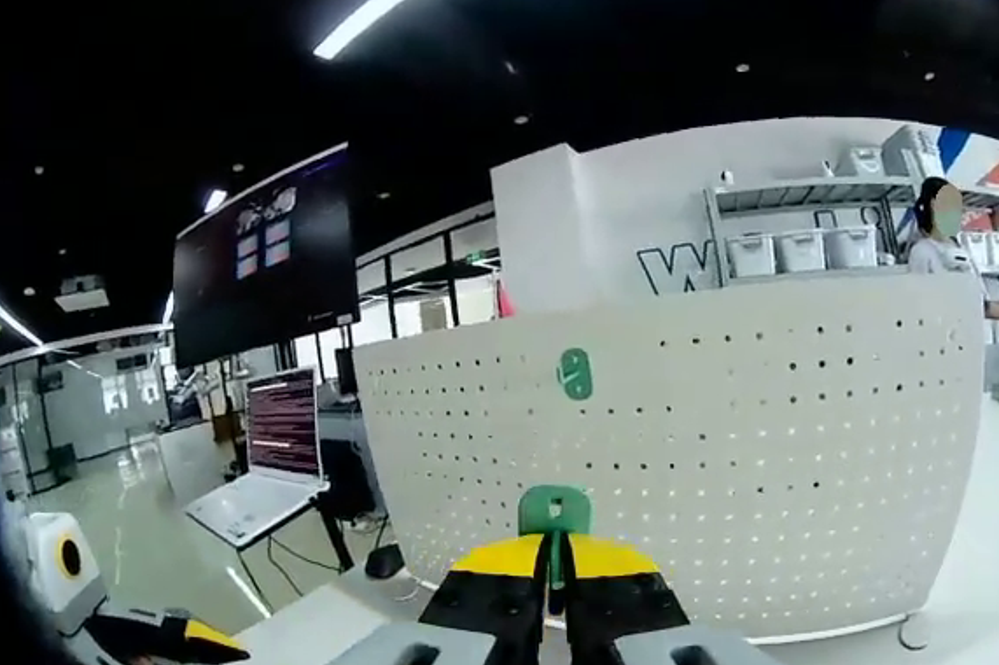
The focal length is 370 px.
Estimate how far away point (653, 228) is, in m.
2.59
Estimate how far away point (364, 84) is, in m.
1.67
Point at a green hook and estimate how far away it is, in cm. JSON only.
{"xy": [551, 510], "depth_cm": 12.1}
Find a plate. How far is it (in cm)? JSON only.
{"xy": [754, 440], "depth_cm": 25.9}
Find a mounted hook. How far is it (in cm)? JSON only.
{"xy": [574, 373], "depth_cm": 31.8}
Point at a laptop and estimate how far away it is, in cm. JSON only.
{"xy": [256, 501], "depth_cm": 53.9}
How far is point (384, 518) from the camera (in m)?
2.25
